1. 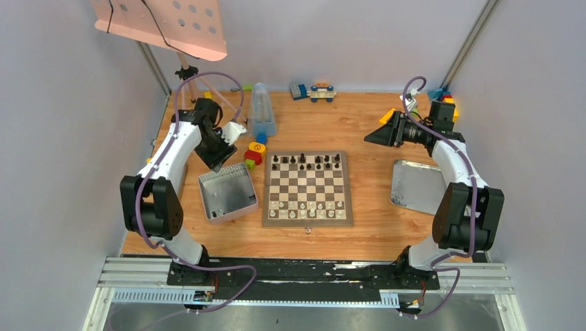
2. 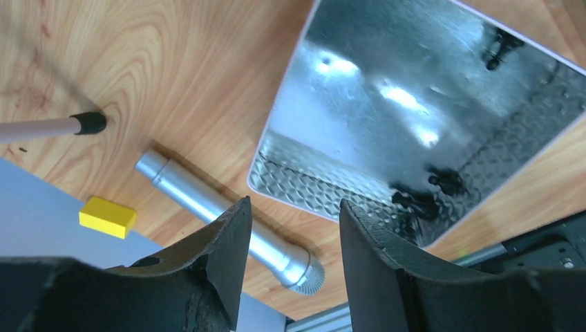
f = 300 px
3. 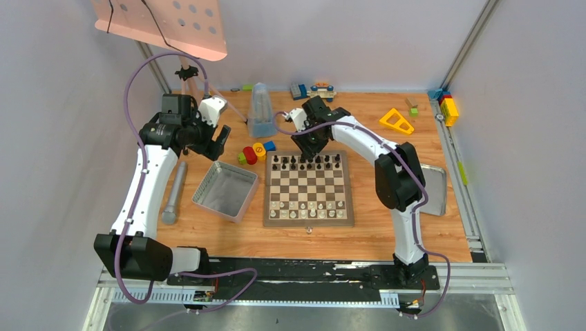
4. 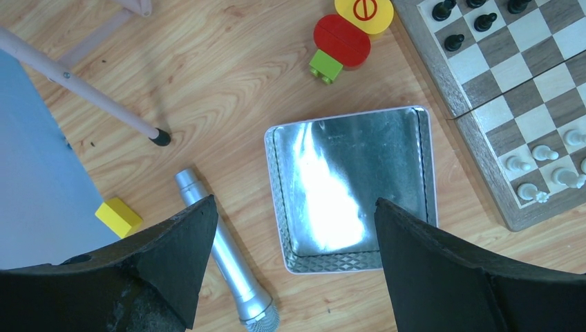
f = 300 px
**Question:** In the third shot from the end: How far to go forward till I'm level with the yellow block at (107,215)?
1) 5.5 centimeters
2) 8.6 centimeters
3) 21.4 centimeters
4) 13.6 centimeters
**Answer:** 2) 8.6 centimeters

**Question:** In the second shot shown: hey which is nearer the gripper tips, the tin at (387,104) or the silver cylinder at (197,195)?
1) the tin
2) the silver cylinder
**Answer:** 1) the tin

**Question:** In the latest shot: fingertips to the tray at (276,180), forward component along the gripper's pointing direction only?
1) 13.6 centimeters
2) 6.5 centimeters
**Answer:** 1) 13.6 centimeters

